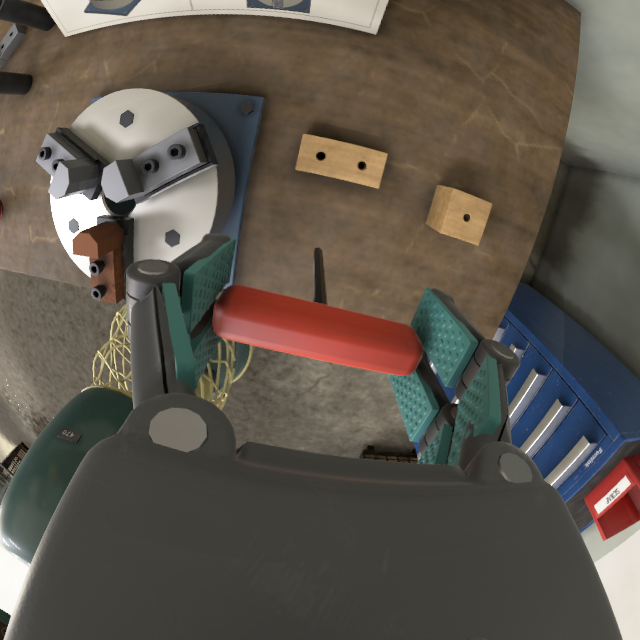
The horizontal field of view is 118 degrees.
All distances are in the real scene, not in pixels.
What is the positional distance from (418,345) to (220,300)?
0.08 meters

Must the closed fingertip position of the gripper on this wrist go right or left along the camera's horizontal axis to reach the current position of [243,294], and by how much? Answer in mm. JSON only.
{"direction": "left", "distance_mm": 29}

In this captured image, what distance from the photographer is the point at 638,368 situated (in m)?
0.59

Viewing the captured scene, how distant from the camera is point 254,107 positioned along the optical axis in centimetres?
27.0

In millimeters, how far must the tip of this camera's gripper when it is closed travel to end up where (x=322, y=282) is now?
42

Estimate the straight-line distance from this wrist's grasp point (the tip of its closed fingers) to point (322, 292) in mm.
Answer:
28

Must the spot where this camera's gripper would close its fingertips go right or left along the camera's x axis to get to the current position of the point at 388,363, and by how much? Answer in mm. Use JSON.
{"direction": "right", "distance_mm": 27}

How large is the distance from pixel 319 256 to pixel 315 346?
10.6 centimetres

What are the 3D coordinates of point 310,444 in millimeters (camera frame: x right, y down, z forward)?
(-55, 720, 1700)

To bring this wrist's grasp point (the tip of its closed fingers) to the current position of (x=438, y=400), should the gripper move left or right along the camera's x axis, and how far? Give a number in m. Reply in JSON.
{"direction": "right", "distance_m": 0.047}

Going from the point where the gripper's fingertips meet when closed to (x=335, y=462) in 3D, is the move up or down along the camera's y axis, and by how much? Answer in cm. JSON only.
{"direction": "down", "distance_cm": 1.9}

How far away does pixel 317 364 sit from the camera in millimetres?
1423

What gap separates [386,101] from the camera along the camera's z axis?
276 mm

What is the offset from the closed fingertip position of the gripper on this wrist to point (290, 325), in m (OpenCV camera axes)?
(-0.011, 0.000, -0.019)

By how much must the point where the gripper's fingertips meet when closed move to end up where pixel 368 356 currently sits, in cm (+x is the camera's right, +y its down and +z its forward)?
(1.8, 1.2, -1.2)

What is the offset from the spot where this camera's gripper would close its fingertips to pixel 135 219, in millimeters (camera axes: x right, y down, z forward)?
(-180, -100, 125)

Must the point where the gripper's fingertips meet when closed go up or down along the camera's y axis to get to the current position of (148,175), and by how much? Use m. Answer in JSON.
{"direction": "up", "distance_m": 0.120}

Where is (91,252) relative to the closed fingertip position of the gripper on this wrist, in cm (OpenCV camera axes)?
(-19.6, -6.0, 8.3)

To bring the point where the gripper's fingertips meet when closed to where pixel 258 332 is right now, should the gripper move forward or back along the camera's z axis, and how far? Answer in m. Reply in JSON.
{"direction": "back", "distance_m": 0.018}

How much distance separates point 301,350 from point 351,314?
0.99 inches
